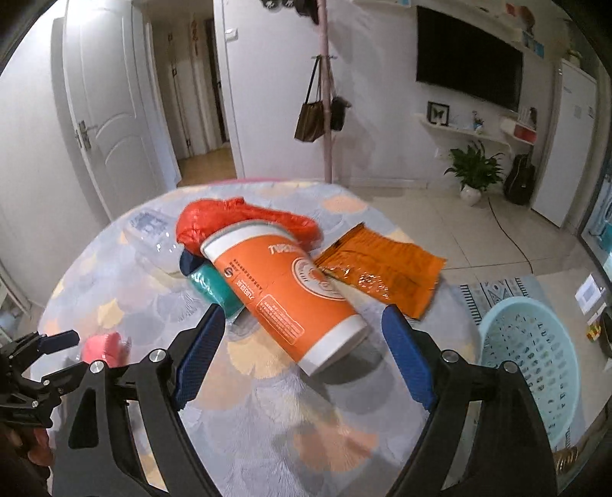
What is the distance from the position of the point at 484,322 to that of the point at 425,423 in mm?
212

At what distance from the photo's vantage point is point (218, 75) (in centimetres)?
239.2

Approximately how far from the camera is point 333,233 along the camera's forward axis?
0.855ft

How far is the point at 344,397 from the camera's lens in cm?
13.9

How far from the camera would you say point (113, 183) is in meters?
1.112

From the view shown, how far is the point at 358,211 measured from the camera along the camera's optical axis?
0.286 m

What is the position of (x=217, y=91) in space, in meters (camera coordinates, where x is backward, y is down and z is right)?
(-2.571, -2.183, -1.230)

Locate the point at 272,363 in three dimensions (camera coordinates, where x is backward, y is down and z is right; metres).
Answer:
(-0.163, 0.088, -0.025)

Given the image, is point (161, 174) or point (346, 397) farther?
point (161, 174)

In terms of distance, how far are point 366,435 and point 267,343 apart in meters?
0.106

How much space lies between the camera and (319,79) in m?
1.094

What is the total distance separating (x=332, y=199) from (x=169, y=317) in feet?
0.794

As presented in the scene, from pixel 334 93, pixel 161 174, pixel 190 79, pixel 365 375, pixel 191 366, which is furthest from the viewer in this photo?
pixel 190 79

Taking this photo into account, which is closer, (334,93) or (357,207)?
(357,207)

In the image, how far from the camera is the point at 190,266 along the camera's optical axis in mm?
195

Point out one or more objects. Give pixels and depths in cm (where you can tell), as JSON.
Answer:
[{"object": "teal wad", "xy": [214, 287], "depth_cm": 18.4}, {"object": "basket", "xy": [531, 355]}, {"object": "orange cup", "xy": [283, 290], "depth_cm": 14.0}]

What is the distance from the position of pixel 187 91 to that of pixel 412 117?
2638 mm

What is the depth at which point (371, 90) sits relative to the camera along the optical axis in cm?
128.9
